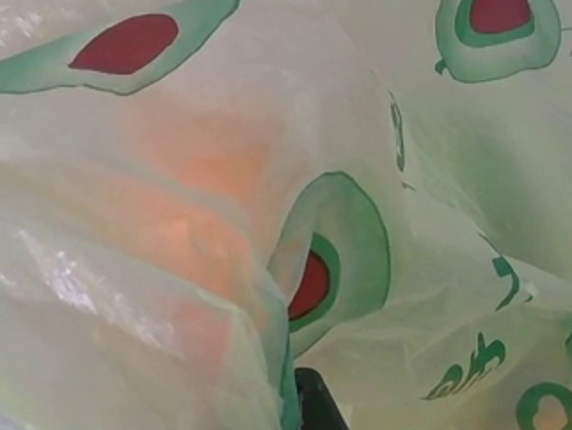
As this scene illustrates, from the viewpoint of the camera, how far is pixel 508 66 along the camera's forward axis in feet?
0.57

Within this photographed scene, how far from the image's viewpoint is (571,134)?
0.569 ft

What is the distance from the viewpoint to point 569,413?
0.19 m

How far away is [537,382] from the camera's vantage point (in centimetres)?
18.5
